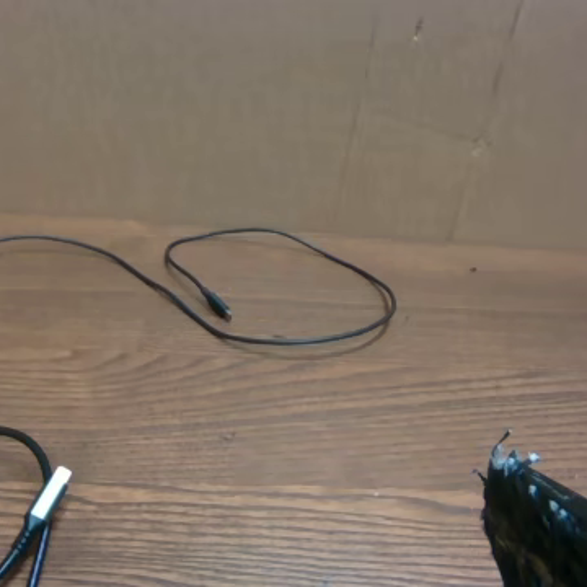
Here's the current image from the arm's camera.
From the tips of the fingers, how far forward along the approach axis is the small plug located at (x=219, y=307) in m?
0.333 metres more.
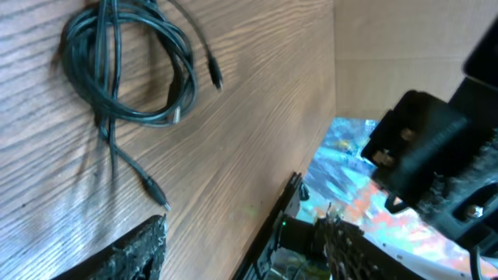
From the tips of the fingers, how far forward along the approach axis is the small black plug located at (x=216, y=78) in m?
0.253 metres more.
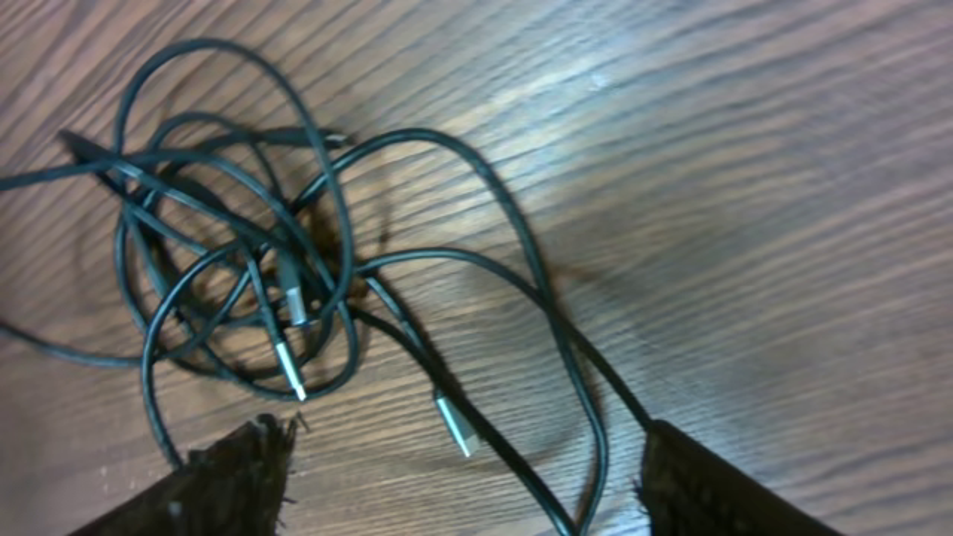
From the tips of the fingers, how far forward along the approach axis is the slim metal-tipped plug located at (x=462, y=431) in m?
0.083 metres more.
